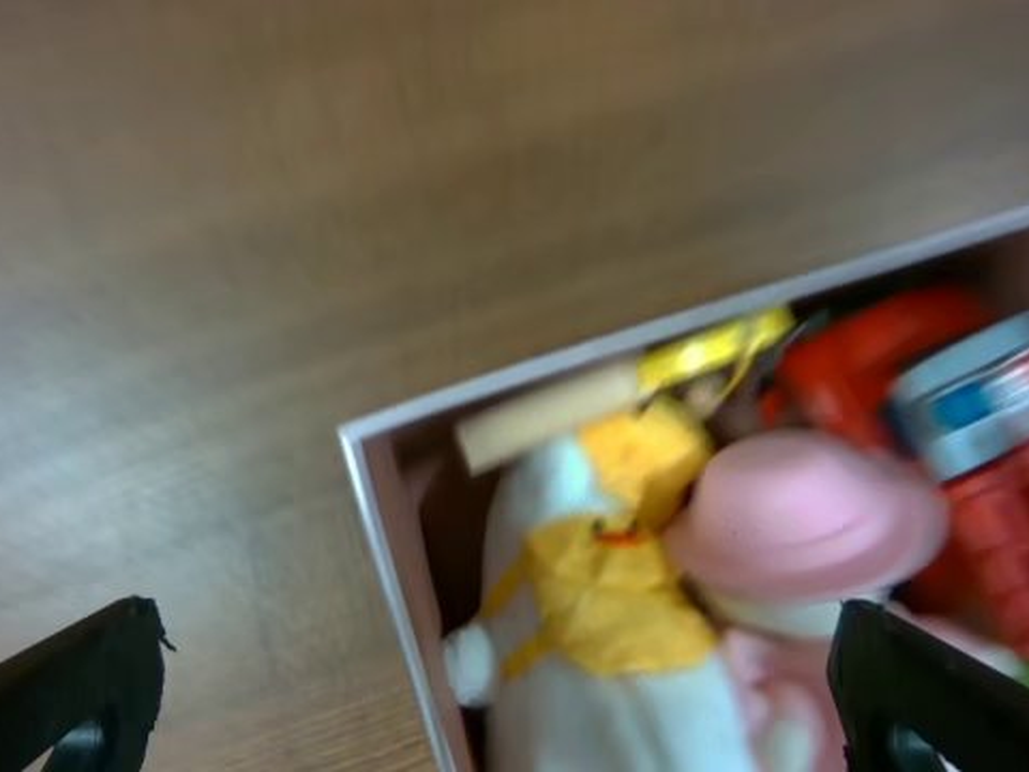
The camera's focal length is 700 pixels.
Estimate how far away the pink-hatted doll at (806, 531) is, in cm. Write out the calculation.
Real size ≈ 6.4 cm
Edges: (738, 689), (844, 444)
Apparent size = √((844 - 738)² + (689 - 444)²) = 267 px
Depth = focal length · real size / apparent size = 700 · 6.4 / 267 = 16.8 cm
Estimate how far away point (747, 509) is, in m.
0.166
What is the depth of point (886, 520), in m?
0.155
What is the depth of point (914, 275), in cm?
19.2
